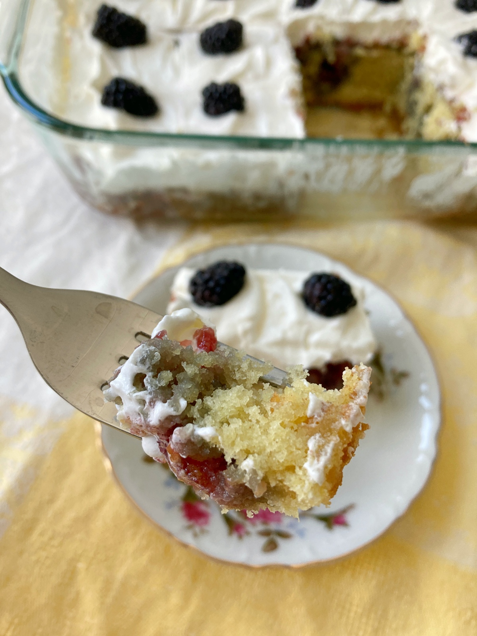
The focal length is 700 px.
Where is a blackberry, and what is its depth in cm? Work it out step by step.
Pixel: (128, 98)
Opposite edges: (103, 88), (158, 110)
Size in the image = sqrt((158 - 103)^2 + (110 - 88)^2) = 59 px
Actual size ≈ 2.6 cm
Distance = focal length * actual size / size in the image = 700 * 2.6 / 59 = 30.8 cm
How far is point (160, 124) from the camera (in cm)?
32.2
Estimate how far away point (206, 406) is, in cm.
19.8
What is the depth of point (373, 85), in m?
0.391
